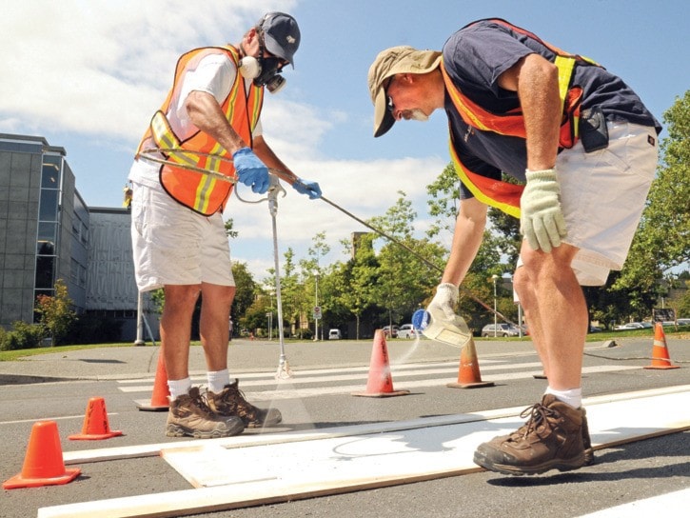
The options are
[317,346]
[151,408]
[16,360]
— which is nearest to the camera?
[151,408]

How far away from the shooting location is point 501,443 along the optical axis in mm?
2074

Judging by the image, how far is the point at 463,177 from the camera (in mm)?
2932

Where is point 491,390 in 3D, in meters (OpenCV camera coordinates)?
(1.32, 1.18, 5.41)

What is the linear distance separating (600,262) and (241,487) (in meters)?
1.51

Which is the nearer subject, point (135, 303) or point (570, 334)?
point (570, 334)

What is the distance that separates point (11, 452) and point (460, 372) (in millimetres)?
4094

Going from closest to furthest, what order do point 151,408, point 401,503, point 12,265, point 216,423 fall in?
1. point 401,503
2. point 216,423
3. point 151,408
4. point 12,265

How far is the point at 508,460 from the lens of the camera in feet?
6.54

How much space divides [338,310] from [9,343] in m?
29.6

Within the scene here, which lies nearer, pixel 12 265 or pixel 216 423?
pixel 216 423

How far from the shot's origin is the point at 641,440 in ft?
8.43

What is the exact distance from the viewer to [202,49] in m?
3.38

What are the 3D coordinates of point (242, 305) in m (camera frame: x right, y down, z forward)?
(-10.61, 4.77, 62.28)

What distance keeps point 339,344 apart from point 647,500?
1575 centimetres

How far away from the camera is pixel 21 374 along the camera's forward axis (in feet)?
30.2

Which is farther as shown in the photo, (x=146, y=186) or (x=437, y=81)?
(x=146, y=186)

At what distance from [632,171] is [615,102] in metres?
0.27

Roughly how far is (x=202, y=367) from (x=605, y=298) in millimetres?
43672

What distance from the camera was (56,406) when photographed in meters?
5.18

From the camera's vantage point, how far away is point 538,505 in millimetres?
1719

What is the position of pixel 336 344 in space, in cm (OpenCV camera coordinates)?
(-25, 245, 1734)

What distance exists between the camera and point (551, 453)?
205 centimetres
